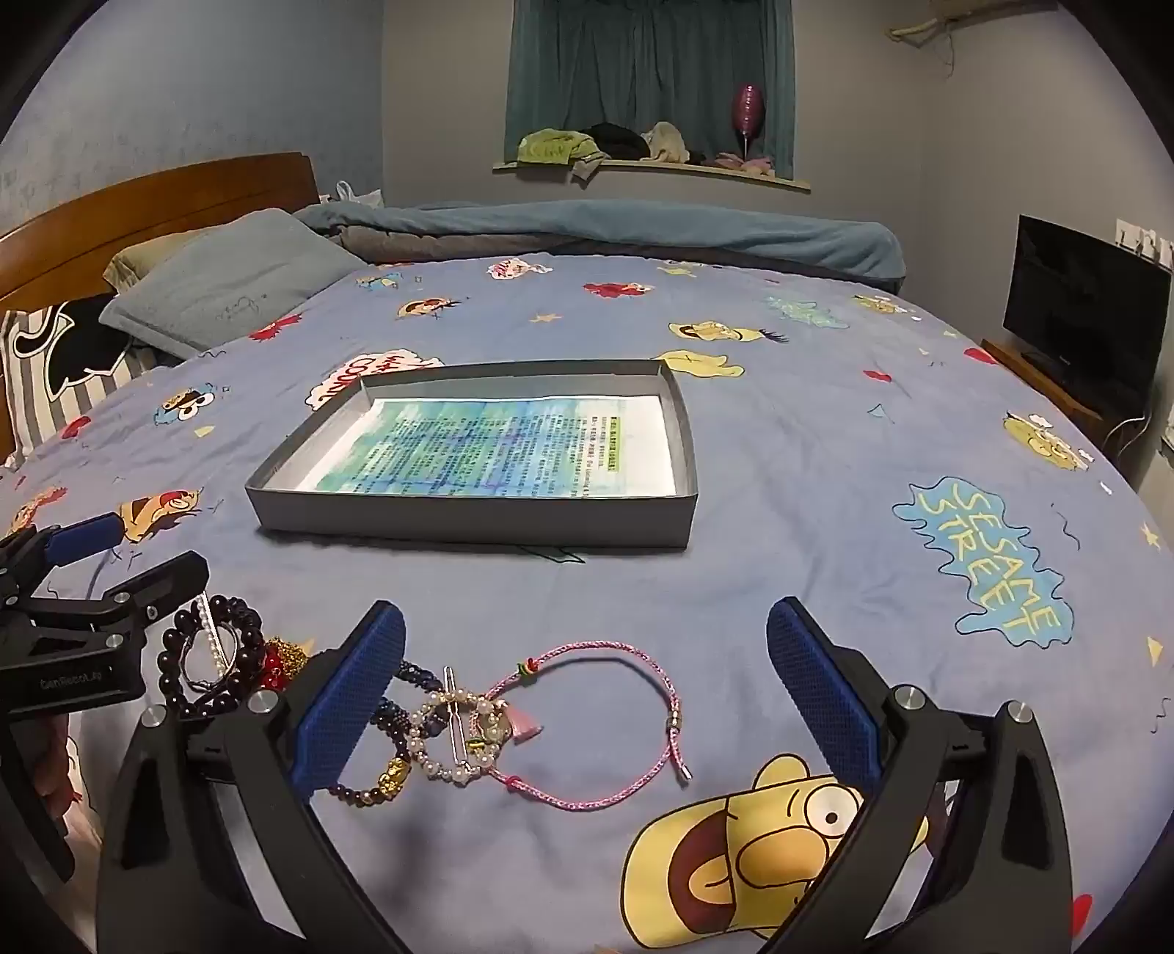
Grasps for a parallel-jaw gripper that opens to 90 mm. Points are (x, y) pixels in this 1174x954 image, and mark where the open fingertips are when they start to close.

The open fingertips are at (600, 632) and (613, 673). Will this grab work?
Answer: Yes

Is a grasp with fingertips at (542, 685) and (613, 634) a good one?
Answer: No

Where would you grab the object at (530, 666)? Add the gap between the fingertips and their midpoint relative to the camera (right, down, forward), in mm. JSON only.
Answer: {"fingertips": [[559, 634], [574, 685]], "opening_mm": 26, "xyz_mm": [-6, 75, 180]}

